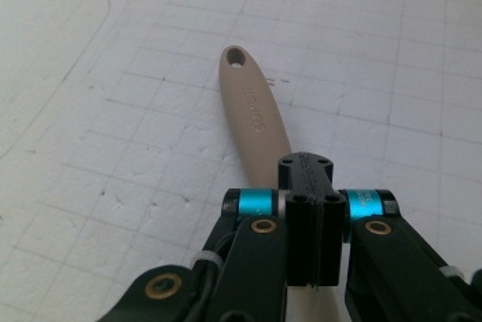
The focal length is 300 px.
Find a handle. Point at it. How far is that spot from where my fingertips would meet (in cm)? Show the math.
Where the fingertips would meet: at (298, 184), depth: about 11.4 cm
Handle: at (254, 119), depth: about 12.0 cm
Ahead = object depth - fingertip depth = 12.0 - 11.4 = 0.6 cm
Right of the fingertips: about -1.7 cm
Down from the fingertips: about -2.6 cm
Total distance = sqrt(ahead^2 + right^2 + down^2) = sqrt(0.6^2 + (-1.7)^2 + (-2.6)^2) = 3.2 cm
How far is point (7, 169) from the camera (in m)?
0.140
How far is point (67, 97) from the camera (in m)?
0.158
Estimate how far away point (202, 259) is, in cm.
6.1
